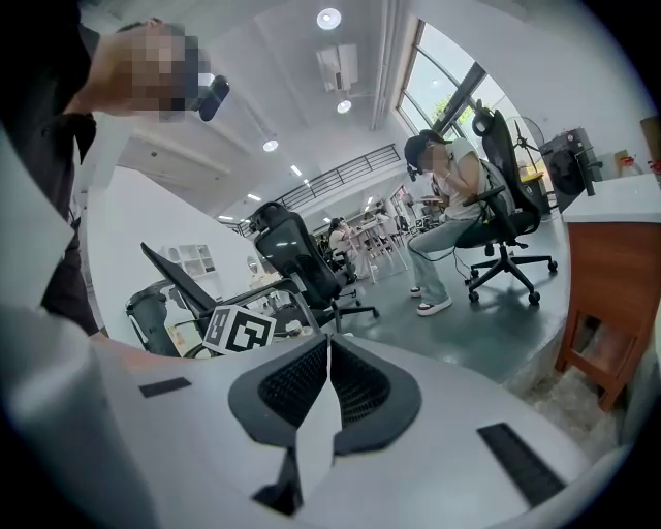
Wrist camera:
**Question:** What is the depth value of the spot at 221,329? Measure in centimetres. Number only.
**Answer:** 16.6

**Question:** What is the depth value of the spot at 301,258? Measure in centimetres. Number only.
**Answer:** 104.2

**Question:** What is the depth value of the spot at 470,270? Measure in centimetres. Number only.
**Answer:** 113.3

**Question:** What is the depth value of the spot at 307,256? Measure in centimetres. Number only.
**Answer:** 102.5

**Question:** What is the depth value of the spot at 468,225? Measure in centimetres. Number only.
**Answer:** 72.8

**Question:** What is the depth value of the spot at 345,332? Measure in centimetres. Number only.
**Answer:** 118.6

